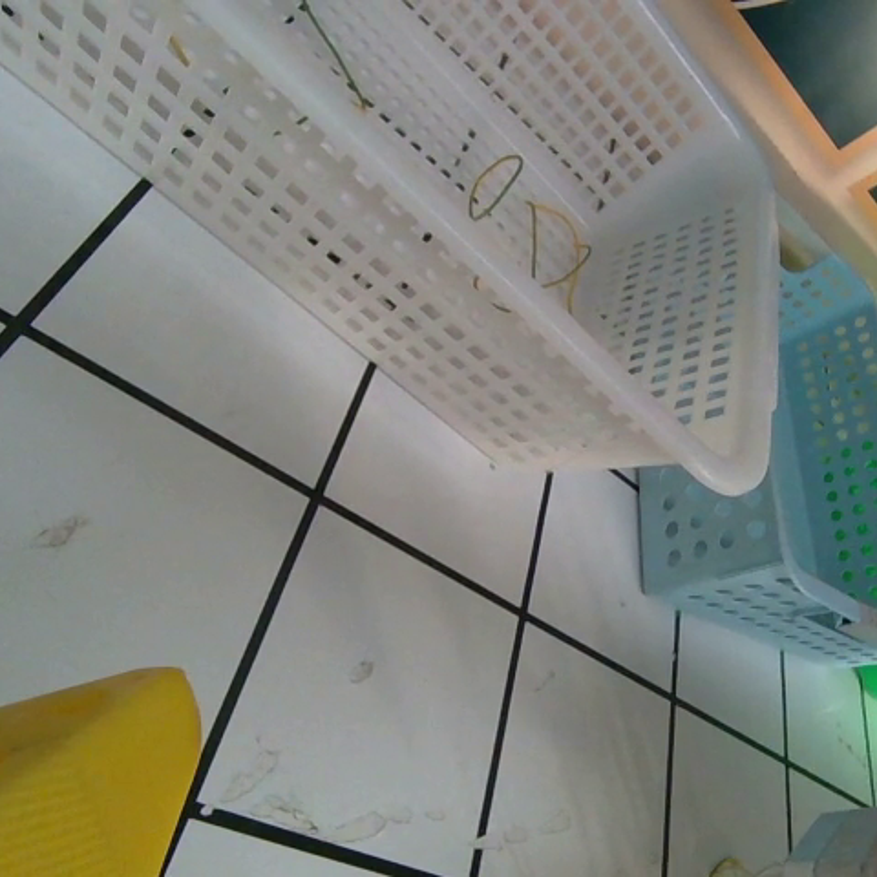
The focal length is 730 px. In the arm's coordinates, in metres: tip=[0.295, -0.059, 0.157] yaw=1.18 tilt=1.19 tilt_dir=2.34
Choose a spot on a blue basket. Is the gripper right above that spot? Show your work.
Blue basket: pixel (770, 547)
Going straight down, the gripper lands at: (138, 794)
Gap right in the picture ≈ 0.195 m
Gap up in the picture ≈ 0.102 m
Picture right, in the arm's axes = (cos(yaw), sin(yaw)) = (cos(1.18), sin(1.18)) = (0.381, 0.925)
Picture up, in the arm's axes = (-sin(yaw), cos(yaw)) = (-0.925, 0.381)
Move = gap right × picture right + gap up × picture up = 0.195 × (0.381, 0.925) + 0.102 × (-0.925, 0.381) = (-0.020, 0.219) m
Goal = tip + move = (0.295, -0.059) + (-0.020, 0.219) = (0.275, 0.160) m
Length of the move = √((-0.020)² + 0.219²) = 0.220 m
Lined up (within 0.02 m)? 0.220 ≥ 0.02, so no
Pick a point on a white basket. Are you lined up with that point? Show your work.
White basket: pixel (221, 99)
Going straight down, the gripper lands at: (138, 794)
Gap right in the picture ≈ -0.050 m (measured parallel to the ground, though from here the point appears right of the landing spot)
Gap up in the picture ≈ 0.164 m
Picture right, in the arm's axes = (cos(yaw), sin(yaw)) = (cos(1.18), sin(1.18)) = (0.381, 0.925)
Picture up, in the arm's axes = (-sin(yaw), cos(yaw)) = (-0.925, 0.381)
Move = gap right × picture right + gap up × picture up = -0.050 × (0.381, 0.925) + 0.164 × (-0.925, 0.381) = (-0.171, 0.016) m
Goal = tip + move = (0.295, -0.059) + (-0.171, 0.016) = (0.124, -0.043) m
Length of the move = √((-0.171)² + 0.016²) = 0.172 m
Lined up (within 0.02 m)? 0.172 ≥ 0.02, so no
